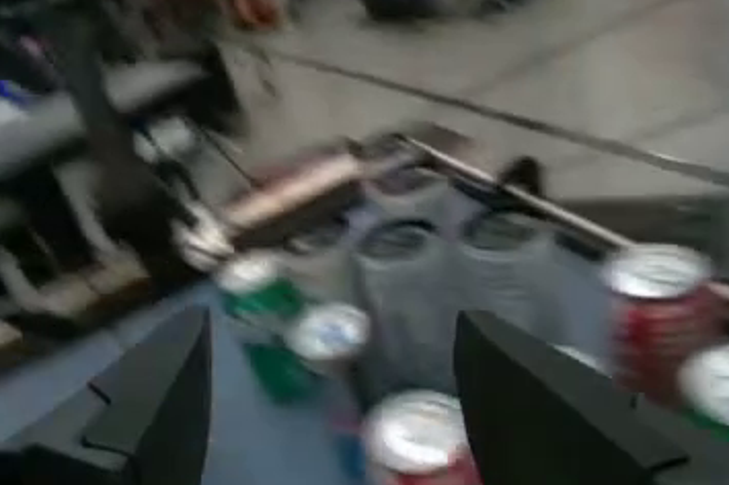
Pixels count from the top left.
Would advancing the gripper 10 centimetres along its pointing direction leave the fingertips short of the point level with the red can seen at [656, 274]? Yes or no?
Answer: yes
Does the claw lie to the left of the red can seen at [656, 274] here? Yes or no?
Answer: yes
